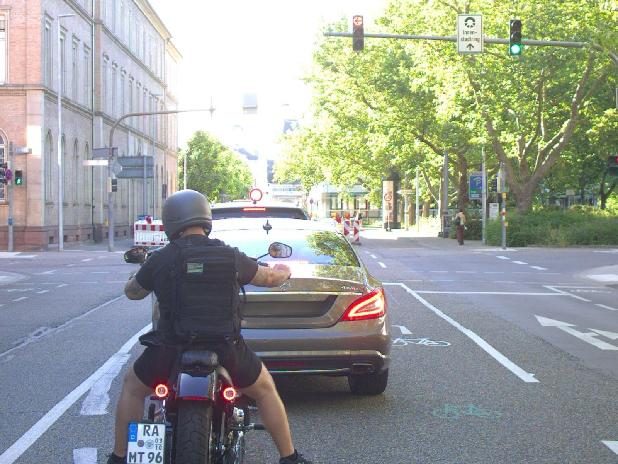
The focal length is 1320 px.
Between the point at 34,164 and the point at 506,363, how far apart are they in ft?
122

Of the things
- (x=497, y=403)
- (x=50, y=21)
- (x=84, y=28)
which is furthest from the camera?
(x=84, y=28)

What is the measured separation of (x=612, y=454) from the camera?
840cm

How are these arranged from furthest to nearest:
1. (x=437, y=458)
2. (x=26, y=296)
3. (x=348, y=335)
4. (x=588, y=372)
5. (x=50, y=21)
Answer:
(x=50, y=21) → (x=26, y=296) → (x=588, y=372) → (x=348, y=335) → (x=437, y=458)

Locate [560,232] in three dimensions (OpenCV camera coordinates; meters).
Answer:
(10.26, 0.03, 54.05)

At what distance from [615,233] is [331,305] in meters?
44.3

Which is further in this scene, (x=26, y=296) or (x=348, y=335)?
(x=26, y=296)

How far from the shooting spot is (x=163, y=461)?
636 cm

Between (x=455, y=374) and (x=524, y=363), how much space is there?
1.31 m

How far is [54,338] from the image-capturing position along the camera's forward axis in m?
16.1

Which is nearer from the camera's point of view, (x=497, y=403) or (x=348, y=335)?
(x=348, y=335)

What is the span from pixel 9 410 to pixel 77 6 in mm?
44924

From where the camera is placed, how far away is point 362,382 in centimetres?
1090

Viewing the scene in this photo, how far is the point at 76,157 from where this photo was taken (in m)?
53.7

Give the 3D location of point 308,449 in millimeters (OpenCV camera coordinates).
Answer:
(-4, 1375, 8413)

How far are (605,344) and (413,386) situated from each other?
15.8 ft

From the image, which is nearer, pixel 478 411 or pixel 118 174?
pixel 478 411

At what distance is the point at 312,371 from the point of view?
31.7ft

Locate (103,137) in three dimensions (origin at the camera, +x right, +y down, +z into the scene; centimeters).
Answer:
(-936, -428, 6030)

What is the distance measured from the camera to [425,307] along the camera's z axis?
68.3ft

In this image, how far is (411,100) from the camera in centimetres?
7078

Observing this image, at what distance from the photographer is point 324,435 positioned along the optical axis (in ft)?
29.5

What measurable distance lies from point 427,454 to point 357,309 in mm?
1678
